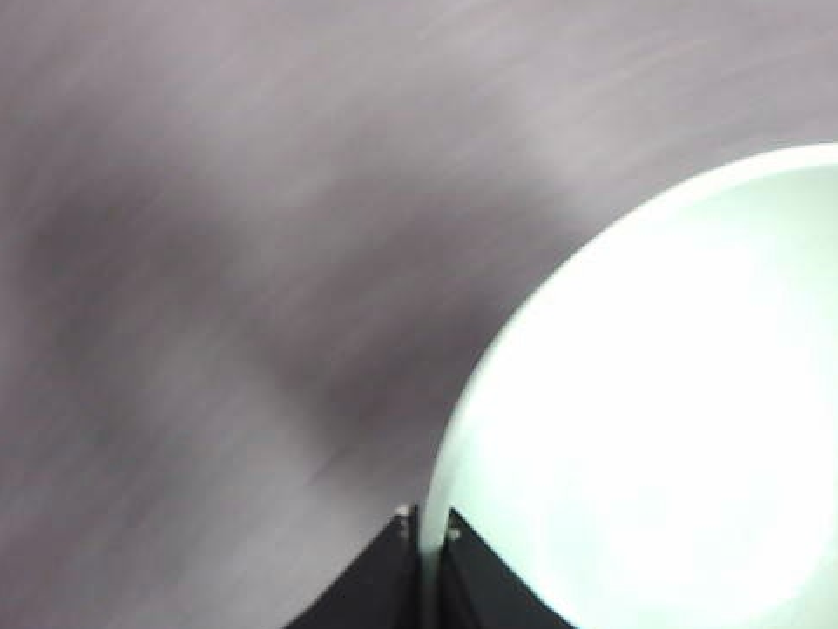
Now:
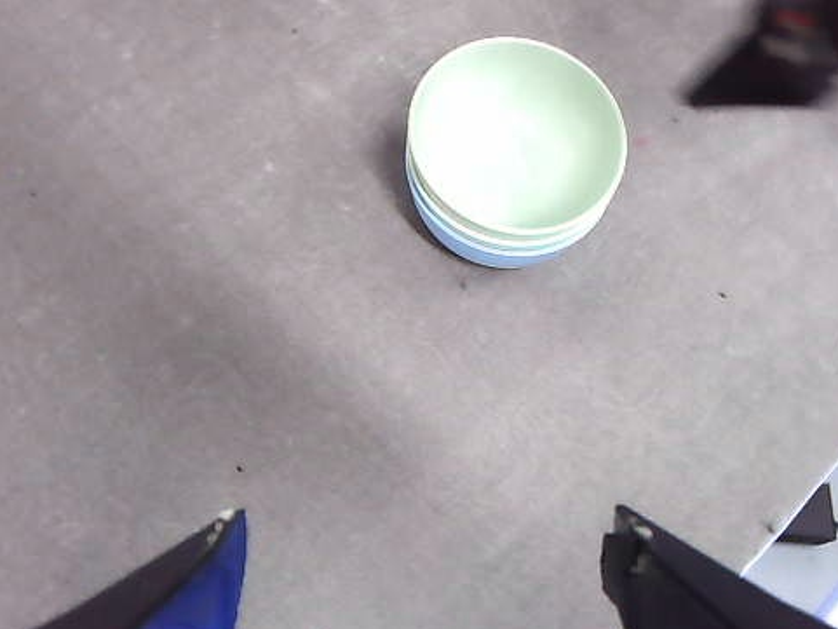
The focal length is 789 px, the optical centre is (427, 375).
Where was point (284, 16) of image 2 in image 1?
out of view
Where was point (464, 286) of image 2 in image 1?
hidden
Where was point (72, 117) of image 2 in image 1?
out of view
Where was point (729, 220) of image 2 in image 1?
out of view
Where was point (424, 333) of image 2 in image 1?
hidden
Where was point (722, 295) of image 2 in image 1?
out of view
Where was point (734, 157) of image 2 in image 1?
out of view
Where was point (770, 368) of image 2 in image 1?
out of view
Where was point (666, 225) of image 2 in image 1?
out of view
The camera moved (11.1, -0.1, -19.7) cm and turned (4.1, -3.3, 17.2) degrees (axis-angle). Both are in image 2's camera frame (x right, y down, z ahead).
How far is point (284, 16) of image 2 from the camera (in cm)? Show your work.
In image 1: out of view, so can't triangulate
Estimated depth: about 61.8 cm
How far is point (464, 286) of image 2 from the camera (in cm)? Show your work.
In image 1: hidden, so can't triangulate
Estimated depth: about 54.4 cm
